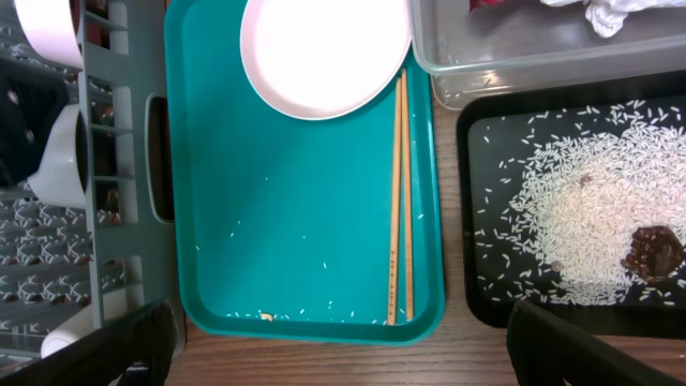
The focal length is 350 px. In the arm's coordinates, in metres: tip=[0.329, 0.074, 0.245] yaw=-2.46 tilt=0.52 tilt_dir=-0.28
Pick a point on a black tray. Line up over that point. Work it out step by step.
Black tray: pixel (629, 320)
Going straight down, the gripper lands at: (421, 226)
Error right in the picture ≈ 0.163 m
Error up in the picture ≈ -0.066 m
Picture right, in the arm's axes = (cos(yaw), sin(yaw)) = (cos(-2.46), sin(-2.46)) = (-0.777, -0.630)
Picture up, in the arm's axes = (-sin(yaw), cos(yaw)) = (0.630, -0.777)
Move = error right · picture right + error up · picture up = 0.163 · (-0.777, -0.630) + (-0.066) · (0.630, -0.777) = (-0.168, -0.051) m
Goal = tip + move = (0.329, 0.074) + (-0.168, -0.051) = (0.161, 0.023) m
Distance to move = √((-0.168)² + (-0.051)²) = 0.176 m
Lined up before the move (within 0.02 m)? 0.176 ≥ 0.02, so no
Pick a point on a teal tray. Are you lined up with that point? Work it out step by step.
Teal tray: pixel (282, 177)
Going straight down, the gripper lands at: (421, 226)
Error right in the picture ≈ -0.149 m
Error up in the picture ≈ 0.046 m
Picture right, in the arm's axes = (cos(yaw), sin(yaw)) = (cos(-2.46), sin(-2.46)) = (-0.777, -0.630)
Picture up, in the arm's axes = (-sin(yaw), cos(yaw)) = (0.630, -0.777)
Move = error right · picture right + error up · picture up = -0.149 · (-0.777, -0.630) + 0.046 · (0.630, -0.777) = (0.145, 0.058) m
Goal = tip + move = (0.329, 0.074) + (0.145, 0.058) = (0.474, 0.132) m
Distance to move = √(0.145² + 0.058²) = 0.156 m
Lined up (within 0.02 m)? 0.156 ≥ 0.02, so no
